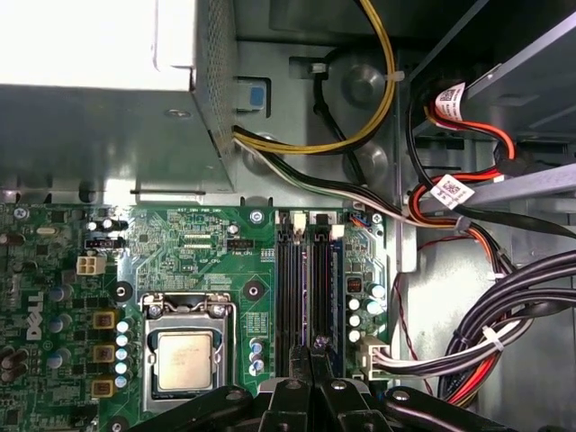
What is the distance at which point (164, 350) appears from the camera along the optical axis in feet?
0.64

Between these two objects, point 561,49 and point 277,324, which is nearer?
point 561,49

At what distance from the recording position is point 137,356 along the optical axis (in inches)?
7.76

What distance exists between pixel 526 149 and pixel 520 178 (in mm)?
140

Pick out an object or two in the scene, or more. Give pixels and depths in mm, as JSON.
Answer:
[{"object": "silver processor", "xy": [184, 359], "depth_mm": 197}]

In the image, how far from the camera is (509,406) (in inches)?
9.32

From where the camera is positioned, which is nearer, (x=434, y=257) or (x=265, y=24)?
(x=265, y=24)

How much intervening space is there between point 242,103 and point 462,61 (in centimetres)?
12.5

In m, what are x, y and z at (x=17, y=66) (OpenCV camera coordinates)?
(-0.052, -0.029, 0.068)

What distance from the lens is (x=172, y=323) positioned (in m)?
0.20

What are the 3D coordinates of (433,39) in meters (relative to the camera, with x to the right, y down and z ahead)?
(0.089, -0.111, 0.216)

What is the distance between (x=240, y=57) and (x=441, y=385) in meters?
0.22

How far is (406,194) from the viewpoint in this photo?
0.737ft

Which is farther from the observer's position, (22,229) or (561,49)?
(22,229)

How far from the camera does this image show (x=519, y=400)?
0.24 meters

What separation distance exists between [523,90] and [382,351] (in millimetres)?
142

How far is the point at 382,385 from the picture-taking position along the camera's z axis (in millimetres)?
203

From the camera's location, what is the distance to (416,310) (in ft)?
0.75
